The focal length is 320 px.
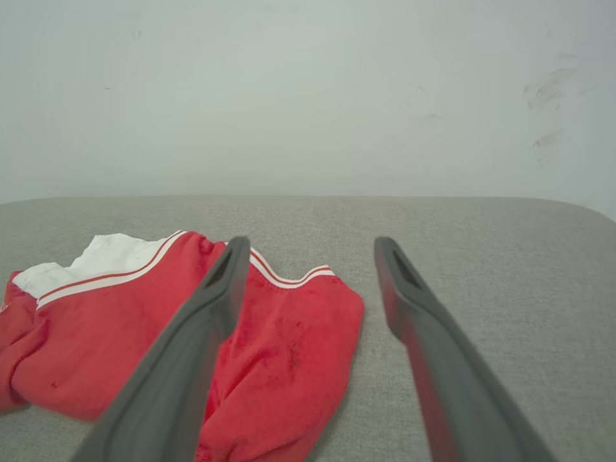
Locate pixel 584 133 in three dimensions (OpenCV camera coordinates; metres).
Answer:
(0.509, -0.179, 0.556)

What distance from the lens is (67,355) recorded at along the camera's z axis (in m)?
0.24

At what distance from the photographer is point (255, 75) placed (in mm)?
584

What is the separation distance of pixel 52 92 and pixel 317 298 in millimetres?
770

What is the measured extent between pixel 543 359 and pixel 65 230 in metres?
0.59

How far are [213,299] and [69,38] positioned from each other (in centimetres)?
78.4

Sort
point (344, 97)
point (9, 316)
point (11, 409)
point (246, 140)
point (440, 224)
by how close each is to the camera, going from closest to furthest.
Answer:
point (11, 409) < point (9, 316) < point (440, 224) < point (344, 97) < point (246, 140)

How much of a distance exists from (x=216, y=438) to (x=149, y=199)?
454 mm

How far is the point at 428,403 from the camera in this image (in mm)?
68

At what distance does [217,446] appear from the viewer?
172 millimetres

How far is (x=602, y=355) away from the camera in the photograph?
9.33 inches

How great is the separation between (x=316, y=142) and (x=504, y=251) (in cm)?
41.1

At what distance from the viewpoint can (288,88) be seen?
588 millimetres

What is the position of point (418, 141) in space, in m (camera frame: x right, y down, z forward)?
(0.216, -0.175, 0.608)

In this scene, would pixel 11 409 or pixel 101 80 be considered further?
pixel 101 80

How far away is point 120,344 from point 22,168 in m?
0.83

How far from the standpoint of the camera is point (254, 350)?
219 millimetres

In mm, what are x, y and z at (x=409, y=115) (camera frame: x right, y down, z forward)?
(190, -218, 584)

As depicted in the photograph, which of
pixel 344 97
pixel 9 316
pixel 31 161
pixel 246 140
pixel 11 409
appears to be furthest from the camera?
pixel 31 161

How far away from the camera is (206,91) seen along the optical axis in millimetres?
612

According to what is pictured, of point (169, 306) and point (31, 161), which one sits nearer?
point (169, 306)

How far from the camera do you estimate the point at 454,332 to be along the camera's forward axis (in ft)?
0.24

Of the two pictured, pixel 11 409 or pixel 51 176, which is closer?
pixel 11 409
